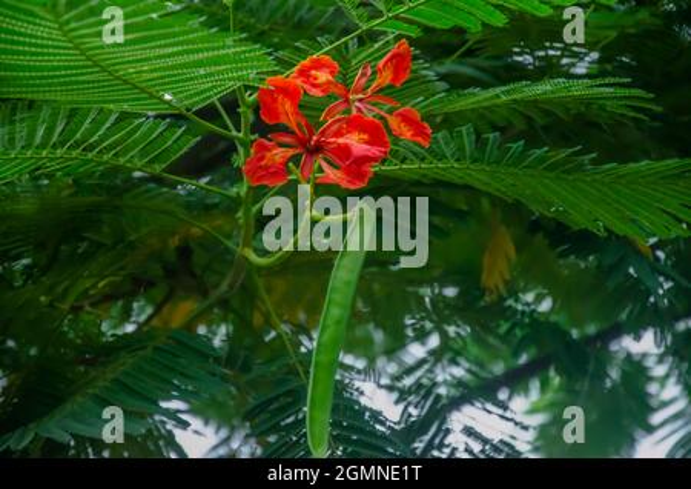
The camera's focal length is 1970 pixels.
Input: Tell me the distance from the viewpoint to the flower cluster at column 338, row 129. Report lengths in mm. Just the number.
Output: 1493
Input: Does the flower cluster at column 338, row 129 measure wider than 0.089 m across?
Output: yes
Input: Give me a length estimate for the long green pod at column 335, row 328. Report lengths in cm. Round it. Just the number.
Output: 18
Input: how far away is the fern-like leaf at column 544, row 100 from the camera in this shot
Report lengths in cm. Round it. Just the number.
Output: 162
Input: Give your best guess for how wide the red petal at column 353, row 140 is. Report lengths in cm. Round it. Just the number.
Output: 4
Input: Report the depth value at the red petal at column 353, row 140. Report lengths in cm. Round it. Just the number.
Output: 148
